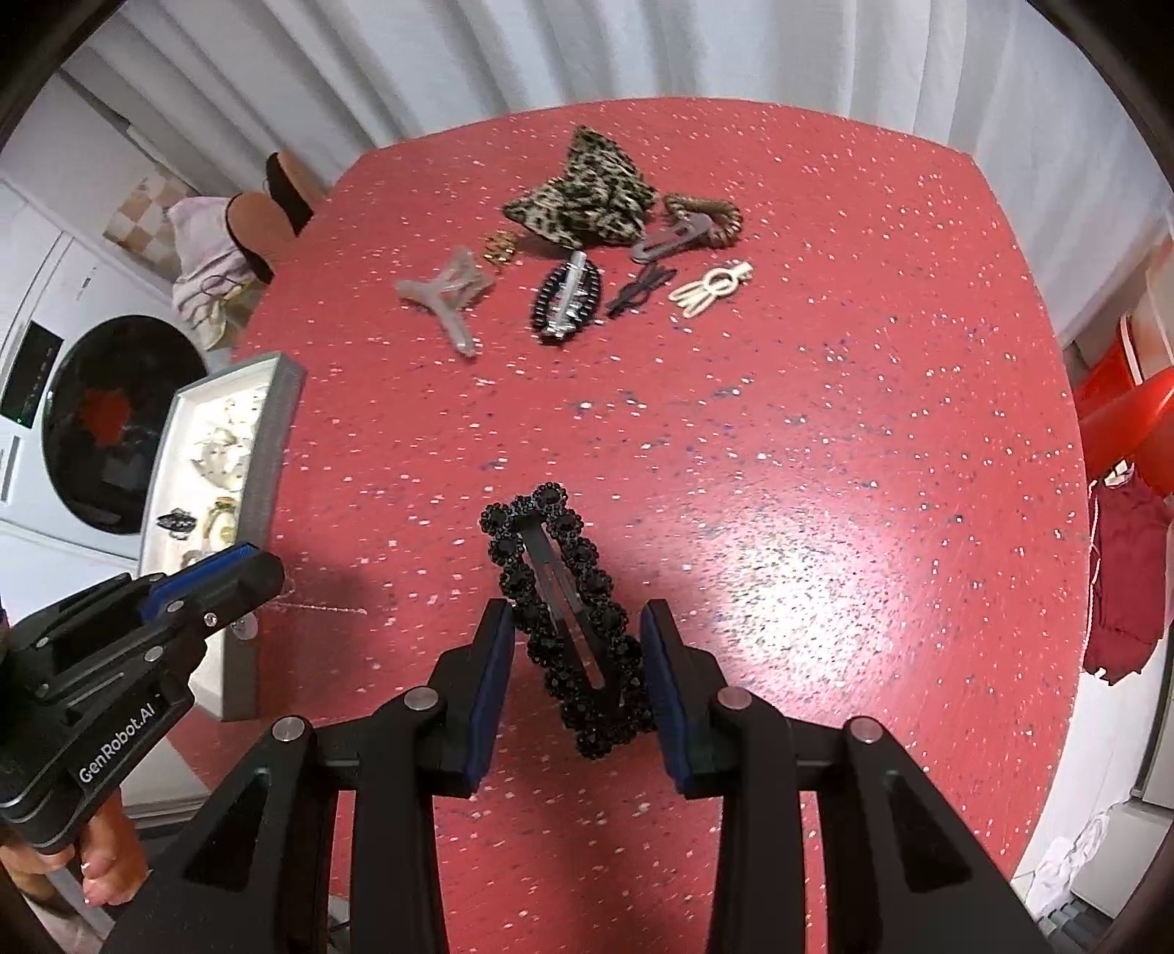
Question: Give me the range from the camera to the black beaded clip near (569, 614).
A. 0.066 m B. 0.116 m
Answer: B

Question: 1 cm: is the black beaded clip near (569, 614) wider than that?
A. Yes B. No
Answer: A

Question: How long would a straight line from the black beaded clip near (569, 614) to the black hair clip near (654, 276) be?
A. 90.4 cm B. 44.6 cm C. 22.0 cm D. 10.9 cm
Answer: C

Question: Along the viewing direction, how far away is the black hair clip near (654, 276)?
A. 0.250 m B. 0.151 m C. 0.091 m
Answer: A

